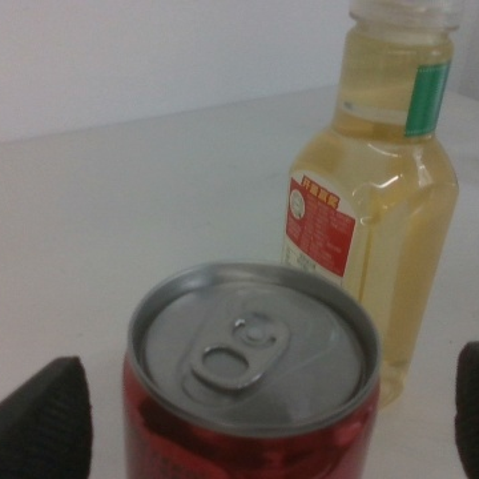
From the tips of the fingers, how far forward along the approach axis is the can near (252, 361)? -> Around 7mm
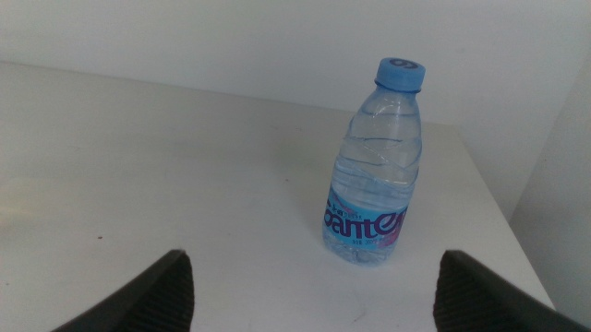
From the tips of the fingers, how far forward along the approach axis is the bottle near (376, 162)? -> Around 182mm
